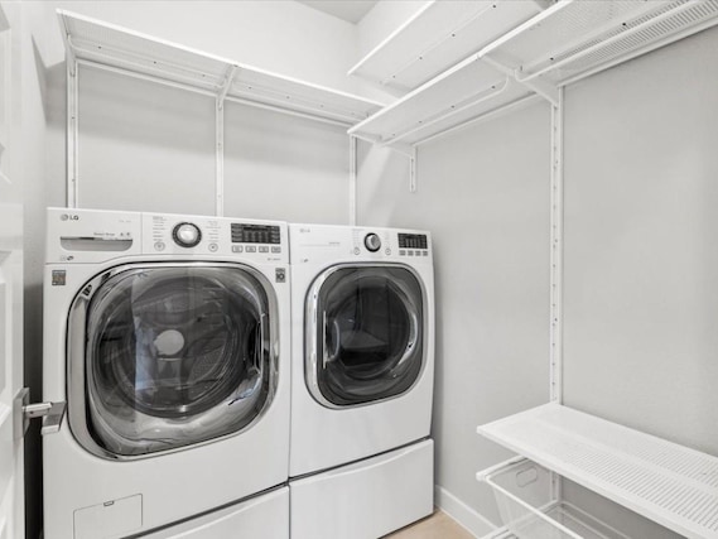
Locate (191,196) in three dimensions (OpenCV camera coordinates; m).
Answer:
(-0.92, -0.40, 2.12)

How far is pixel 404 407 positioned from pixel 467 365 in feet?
1.22

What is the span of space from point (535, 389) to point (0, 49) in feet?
5.95

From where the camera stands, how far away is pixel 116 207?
1.93m

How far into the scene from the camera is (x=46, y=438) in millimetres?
1186

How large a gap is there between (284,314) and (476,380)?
98 cm

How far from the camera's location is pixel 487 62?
1.29 m

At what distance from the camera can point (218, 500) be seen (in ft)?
4.70

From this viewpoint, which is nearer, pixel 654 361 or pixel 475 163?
pixel 654 361

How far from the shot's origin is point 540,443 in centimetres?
113

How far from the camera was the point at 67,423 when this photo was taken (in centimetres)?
120

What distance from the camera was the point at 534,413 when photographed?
135 cm

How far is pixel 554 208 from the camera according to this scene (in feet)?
4.72

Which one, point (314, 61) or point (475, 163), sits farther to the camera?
point (314, 61)

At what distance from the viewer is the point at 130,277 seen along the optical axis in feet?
4.22

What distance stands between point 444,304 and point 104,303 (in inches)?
58.4

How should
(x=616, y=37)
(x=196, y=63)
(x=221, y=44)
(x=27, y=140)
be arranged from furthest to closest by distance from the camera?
(x=221, y=44) > (x=196, y=63) > (x=27, y=140) > (x=616, y=37)

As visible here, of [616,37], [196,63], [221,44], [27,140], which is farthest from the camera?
[221,44]

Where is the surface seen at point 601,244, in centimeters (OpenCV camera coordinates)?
(86, -9, 130)

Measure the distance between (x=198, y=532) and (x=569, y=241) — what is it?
173cm

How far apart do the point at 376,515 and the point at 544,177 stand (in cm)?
168

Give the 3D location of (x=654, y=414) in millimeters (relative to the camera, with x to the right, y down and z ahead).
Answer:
(943, 462, 1161)

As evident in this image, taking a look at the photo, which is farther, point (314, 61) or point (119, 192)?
point (314, 61)
